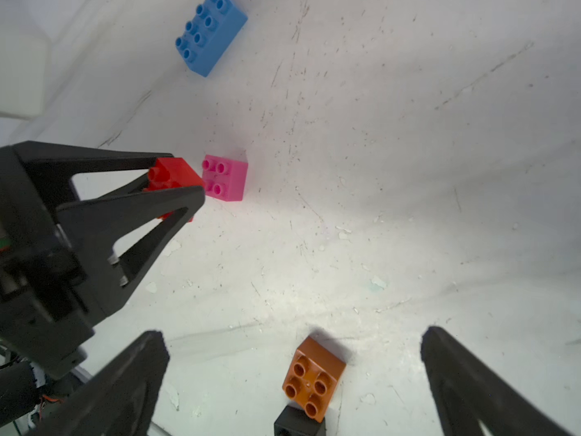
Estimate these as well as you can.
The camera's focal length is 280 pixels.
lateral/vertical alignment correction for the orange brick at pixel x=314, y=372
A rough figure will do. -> Right 0.02 m, down 0.10 m.
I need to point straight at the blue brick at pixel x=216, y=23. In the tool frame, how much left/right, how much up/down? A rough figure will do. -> Left 0.06 m, up 0.10 m.
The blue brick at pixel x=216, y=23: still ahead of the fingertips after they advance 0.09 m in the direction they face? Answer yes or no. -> Yes.
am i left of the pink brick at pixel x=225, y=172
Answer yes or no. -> No.
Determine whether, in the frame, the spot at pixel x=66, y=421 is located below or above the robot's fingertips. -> Below.
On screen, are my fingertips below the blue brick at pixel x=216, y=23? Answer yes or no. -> Yes.
